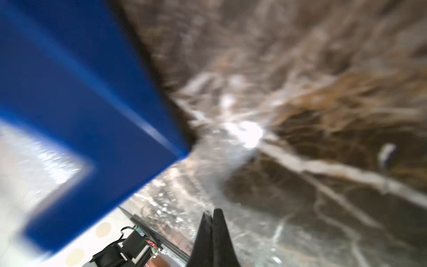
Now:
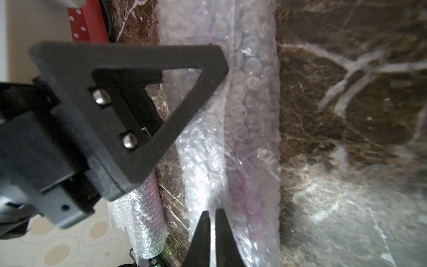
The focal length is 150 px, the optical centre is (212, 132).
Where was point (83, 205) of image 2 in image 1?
moved
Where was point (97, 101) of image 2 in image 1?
out of view
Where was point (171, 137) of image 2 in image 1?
moved
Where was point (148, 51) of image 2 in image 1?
moved
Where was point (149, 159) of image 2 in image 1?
moved
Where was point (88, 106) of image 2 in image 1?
out of view
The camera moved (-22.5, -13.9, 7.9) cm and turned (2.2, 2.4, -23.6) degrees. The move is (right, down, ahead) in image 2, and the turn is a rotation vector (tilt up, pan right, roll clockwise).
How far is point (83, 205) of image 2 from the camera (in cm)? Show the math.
Match in image 1: it moved, so can't triangulate
Depth ~ 6.4 cm
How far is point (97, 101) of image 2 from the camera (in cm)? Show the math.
Match in image 1: out of view, so can't triangulate
Depth ~ 6.3 cm
